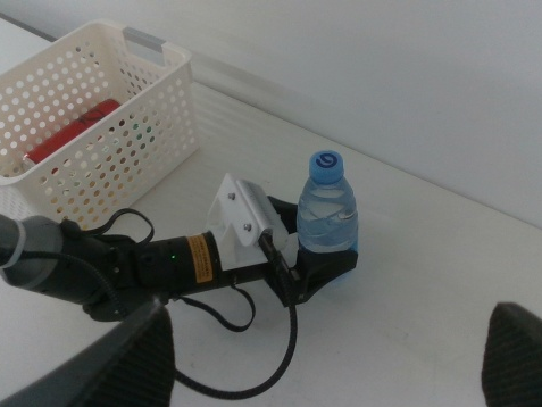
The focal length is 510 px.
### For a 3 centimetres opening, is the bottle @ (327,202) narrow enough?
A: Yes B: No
B

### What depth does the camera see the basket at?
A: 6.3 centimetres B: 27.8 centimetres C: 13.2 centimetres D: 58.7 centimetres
D

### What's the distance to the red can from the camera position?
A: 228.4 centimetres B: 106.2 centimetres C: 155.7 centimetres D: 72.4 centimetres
D

